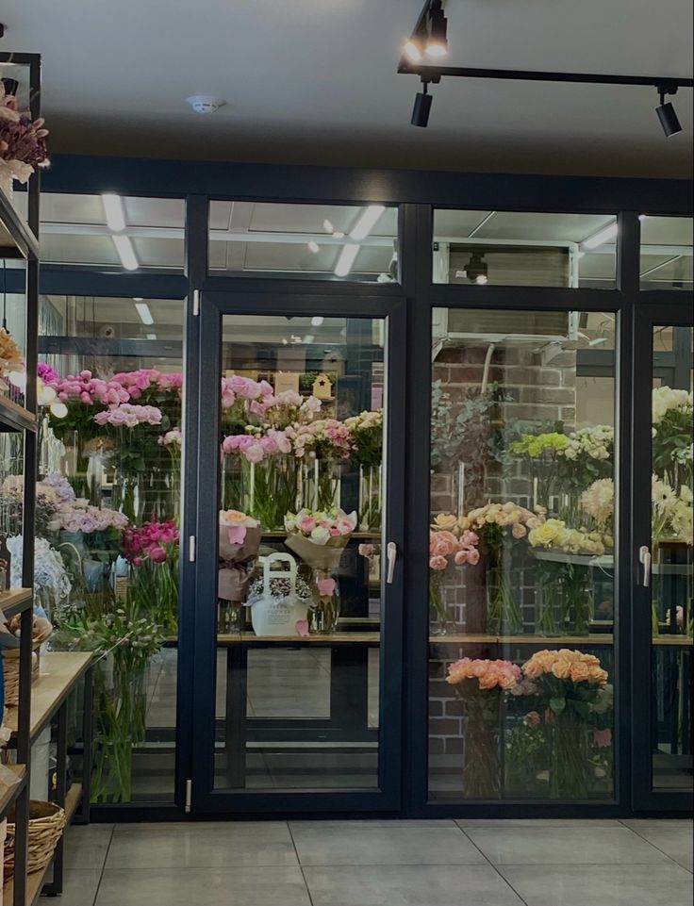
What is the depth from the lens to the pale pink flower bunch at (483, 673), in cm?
399.0
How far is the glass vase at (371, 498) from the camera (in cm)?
399.4
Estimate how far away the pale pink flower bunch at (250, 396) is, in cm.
393.0
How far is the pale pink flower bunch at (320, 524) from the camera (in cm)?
395.9
